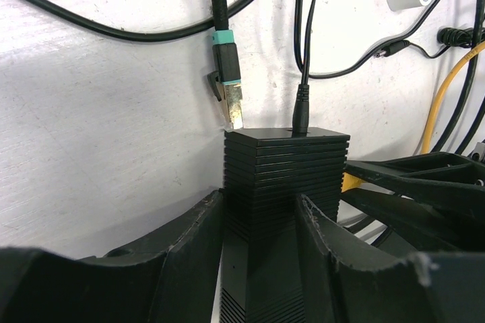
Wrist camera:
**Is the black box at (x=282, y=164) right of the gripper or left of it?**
right

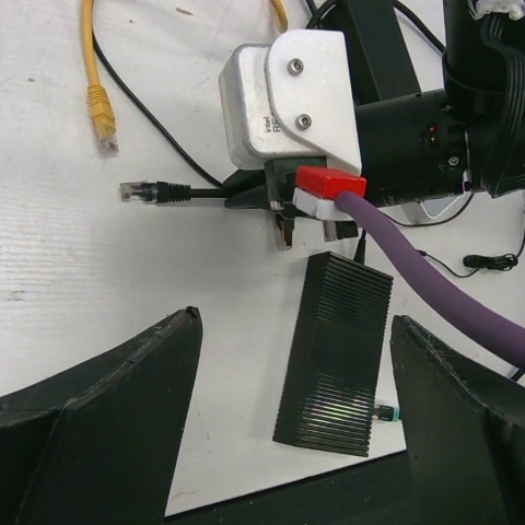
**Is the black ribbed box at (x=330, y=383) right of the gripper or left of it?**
right

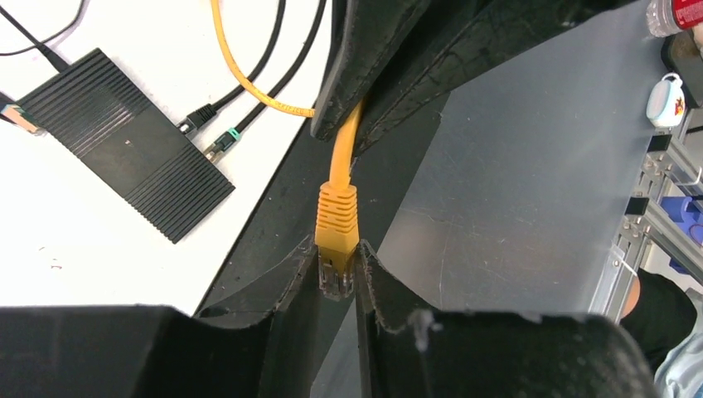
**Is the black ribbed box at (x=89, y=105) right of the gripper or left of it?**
left

